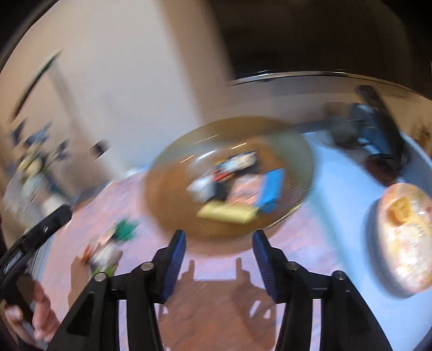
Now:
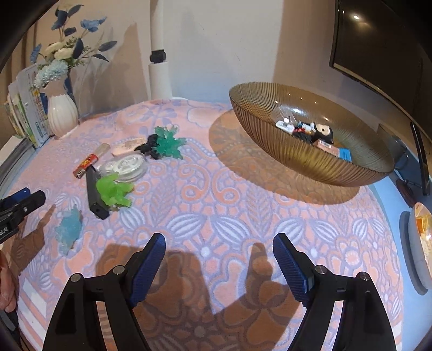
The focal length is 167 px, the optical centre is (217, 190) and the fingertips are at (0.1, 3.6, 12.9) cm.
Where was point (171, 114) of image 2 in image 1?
[126, 196]
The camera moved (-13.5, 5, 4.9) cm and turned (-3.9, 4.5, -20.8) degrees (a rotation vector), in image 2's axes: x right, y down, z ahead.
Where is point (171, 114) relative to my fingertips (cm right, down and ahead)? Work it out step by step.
In image 1: (126, 196)
Lens distortion: too large to triangulate
Estimated depth ≈ 27.1 cm
Right of the camera ≈ -8.3 cm
Down from the camera ≈ -13.8 cm
From the fingertips = (right, down, depth) − fingertips = (-8.3, -13.8, 27.1) − (0.1, 3.6, 12.9) = (-8.4, -17.4, 14.2) cm
Between the fingers? no
